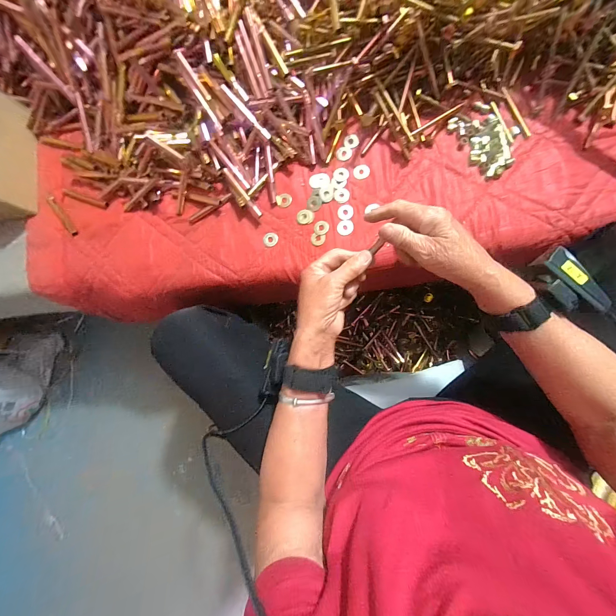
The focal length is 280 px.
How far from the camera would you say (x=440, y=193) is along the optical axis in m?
0.397

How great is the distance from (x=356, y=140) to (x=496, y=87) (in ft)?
0.686

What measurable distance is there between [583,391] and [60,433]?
4.210 feet

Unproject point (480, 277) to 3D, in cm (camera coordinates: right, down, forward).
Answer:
(17.2, -3.0, 28.1)

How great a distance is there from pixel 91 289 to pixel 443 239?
517mm

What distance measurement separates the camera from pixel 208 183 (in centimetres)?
42.9

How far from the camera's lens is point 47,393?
2.870ft

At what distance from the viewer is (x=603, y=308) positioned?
260 millimetres

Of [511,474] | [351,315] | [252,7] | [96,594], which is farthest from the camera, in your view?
[96,594]

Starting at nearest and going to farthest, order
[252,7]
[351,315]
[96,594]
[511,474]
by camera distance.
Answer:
[511,474] → [252,7] → [351,315] → [96,594]

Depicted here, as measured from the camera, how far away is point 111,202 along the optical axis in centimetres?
44.9

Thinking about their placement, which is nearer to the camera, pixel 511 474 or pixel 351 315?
pixel 511 474

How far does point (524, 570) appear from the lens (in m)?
0.182

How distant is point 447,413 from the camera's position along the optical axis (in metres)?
0.342

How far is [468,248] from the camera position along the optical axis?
284 mm

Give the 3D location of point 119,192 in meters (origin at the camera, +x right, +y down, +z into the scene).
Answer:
(-0.298, -0.183, 0.445)

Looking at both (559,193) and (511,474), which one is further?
(559,193)

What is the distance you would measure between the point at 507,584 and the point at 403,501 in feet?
0.281

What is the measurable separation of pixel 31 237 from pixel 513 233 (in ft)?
2.445

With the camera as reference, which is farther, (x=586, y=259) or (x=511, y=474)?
(x=586, y=259)

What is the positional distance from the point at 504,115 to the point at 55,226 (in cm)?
71.1

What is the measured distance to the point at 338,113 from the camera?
0.392 meters

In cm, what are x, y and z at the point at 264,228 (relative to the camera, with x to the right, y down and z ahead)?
(-6.5, -11.9, 42.4)
